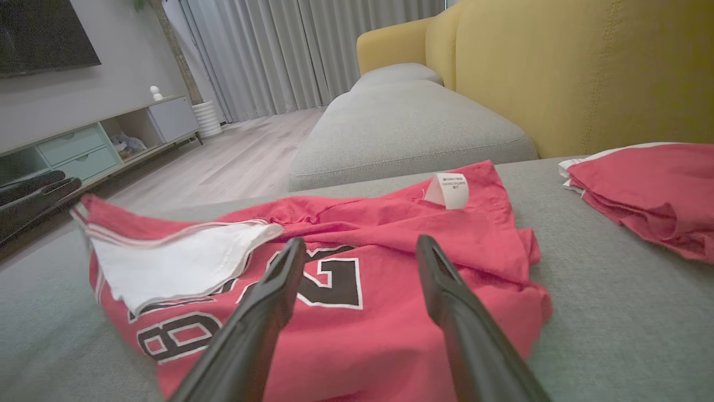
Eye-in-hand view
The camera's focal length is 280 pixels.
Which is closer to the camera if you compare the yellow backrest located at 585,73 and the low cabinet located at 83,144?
The yellow backrest
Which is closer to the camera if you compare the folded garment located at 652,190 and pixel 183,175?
The folded garment located at 652,190
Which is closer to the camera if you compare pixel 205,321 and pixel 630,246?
Pixel 205,321
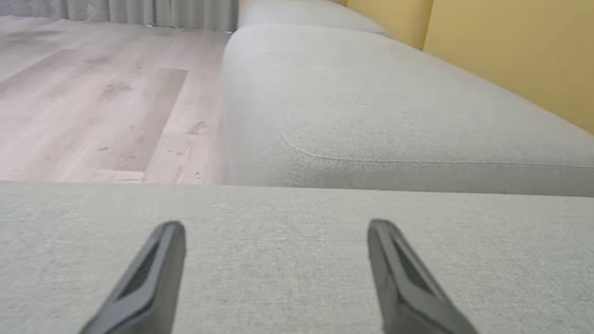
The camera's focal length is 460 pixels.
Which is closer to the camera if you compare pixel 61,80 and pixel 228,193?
Pixel 228,193
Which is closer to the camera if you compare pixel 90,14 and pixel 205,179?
Pixel 205,179
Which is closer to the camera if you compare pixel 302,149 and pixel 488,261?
Pixel 488,261
